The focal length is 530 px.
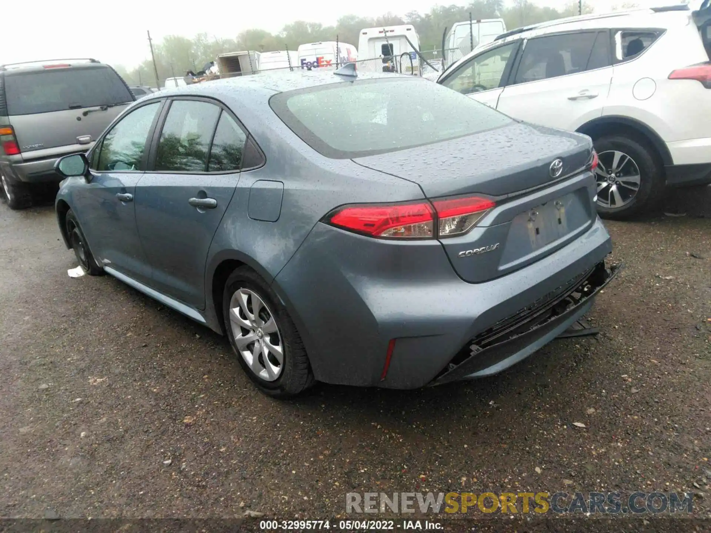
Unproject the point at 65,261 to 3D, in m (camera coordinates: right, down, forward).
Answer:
(-3.04, -0.06, 5.55)

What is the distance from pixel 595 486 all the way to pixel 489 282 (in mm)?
917

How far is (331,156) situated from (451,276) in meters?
0.77

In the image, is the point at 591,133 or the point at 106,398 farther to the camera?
the point at 591,133

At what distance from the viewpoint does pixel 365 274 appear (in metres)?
2.13

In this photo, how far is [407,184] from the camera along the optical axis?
209 centimetres

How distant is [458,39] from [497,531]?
661 inches

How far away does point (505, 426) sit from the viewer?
250 centimetres

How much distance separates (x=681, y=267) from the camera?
396cm

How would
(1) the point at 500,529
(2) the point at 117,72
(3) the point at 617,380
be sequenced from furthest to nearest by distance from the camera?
(2) the point at 117,72, (3) the point at 617,380, (1) the point at 500,529

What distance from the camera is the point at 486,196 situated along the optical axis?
2141 millimetres

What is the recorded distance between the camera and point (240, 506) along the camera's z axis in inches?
85.9

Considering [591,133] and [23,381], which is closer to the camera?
[23,381]

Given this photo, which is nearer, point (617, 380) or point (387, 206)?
point (387, 206)

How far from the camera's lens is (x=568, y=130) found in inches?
197

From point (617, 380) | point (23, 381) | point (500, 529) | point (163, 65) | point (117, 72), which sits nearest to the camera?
point (500, 529)

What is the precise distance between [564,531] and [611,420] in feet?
2.33

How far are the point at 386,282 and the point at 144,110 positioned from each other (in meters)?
2.46

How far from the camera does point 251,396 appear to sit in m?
2.92

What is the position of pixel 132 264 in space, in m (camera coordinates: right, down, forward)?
(-1.59, -0.01, 3.79)

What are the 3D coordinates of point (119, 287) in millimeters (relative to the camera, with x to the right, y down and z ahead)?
(-2104, 183, 4723)

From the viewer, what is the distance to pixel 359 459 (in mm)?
2381

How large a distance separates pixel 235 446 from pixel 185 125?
187cm
